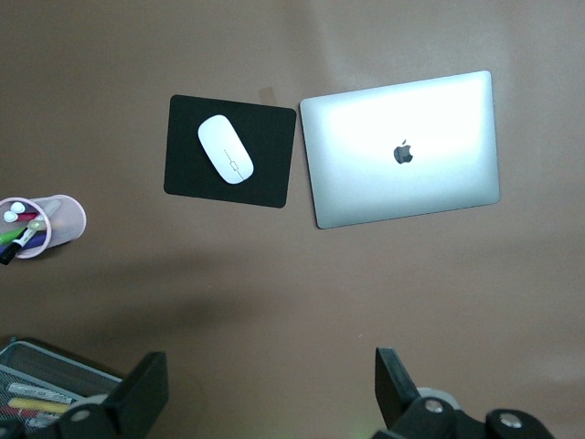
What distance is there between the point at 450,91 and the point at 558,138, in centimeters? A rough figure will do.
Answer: 20 cm
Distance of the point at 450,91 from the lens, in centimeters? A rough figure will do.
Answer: 56 cm
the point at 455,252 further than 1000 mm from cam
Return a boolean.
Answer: false
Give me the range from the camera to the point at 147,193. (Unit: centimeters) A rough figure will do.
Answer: 60 cm
